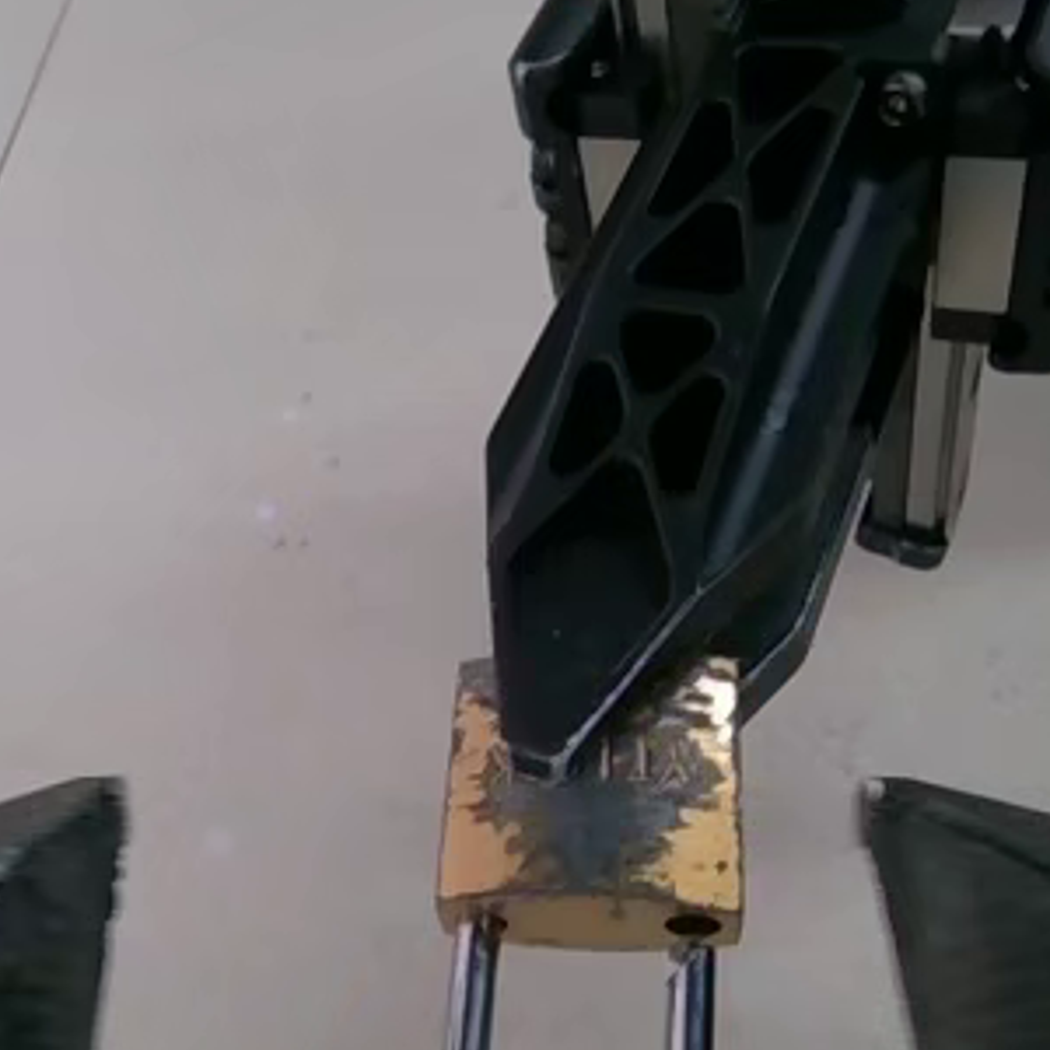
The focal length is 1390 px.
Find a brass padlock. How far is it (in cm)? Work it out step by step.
Position in the image: (621, 852)
Endpoints: (457, 953), (712, 949)
Span in the image = √((712 - 457)² + (953 - 949)²) = 255 px
Real span ≈ 2.1 cm
Depth = focal length · real span / span in the image = 1390 · 2.1 / 255 = 11.4 cm
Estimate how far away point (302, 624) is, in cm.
28.8
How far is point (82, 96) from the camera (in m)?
0.454
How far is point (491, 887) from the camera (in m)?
0.110
